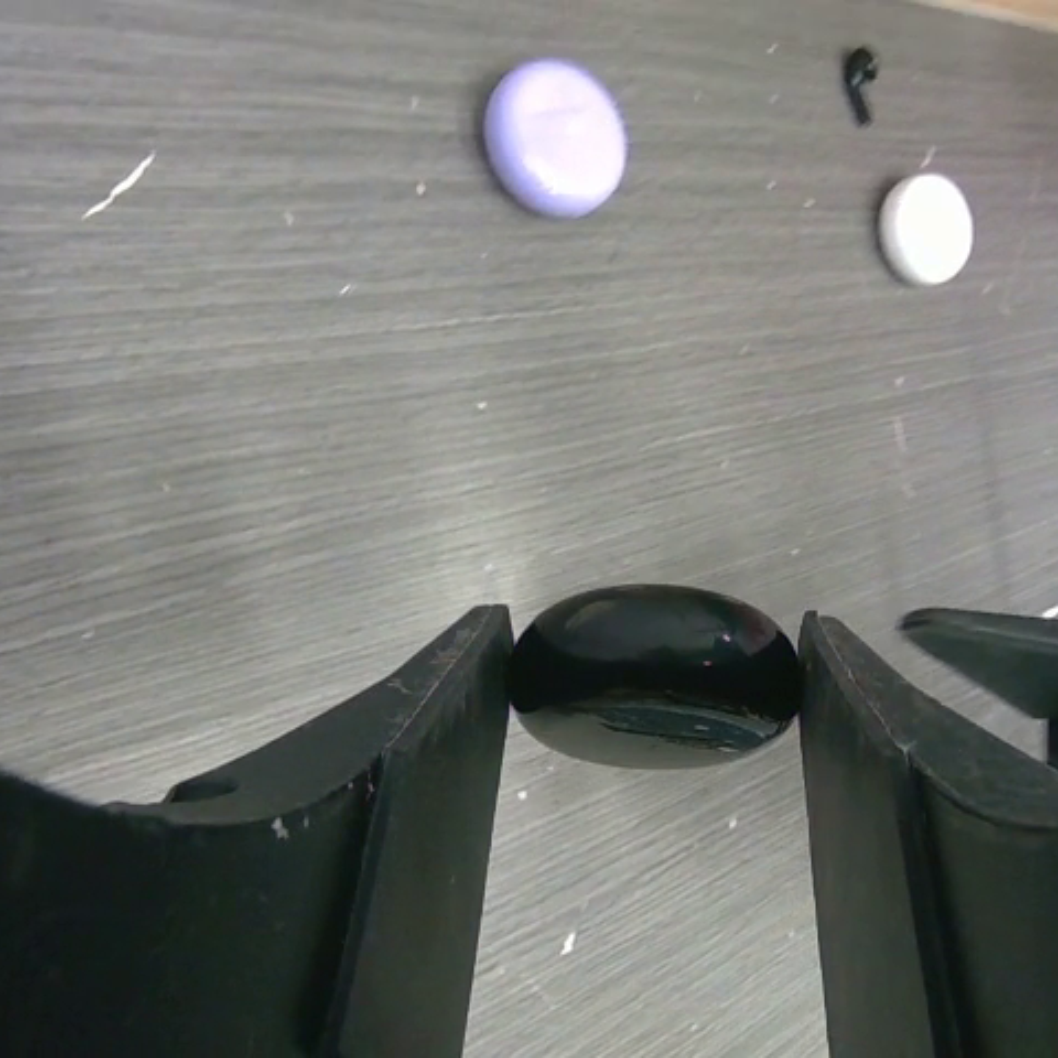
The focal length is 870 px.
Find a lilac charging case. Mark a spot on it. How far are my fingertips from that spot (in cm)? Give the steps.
Where the fingertips would meet: pixel (646, 631), depth ≈ 14.9 cm
Lilac charging case: pixel (554, 131), depth ≈ 27.5 cm
Ahead = object depth - fingertip depth = 27.5 - 14.9 = 12.6 cm
Right of the fingertips ≈ -3.1 cm
Down from the fingertips ≈ -14.6 cm
Total distance = √(ahead² + right² + down²) = √(12.6² + (-3.1)² + (-14.6)²) = 19.5 cm
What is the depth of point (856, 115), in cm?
38.4
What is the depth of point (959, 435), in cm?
42.5
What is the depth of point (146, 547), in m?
0.228
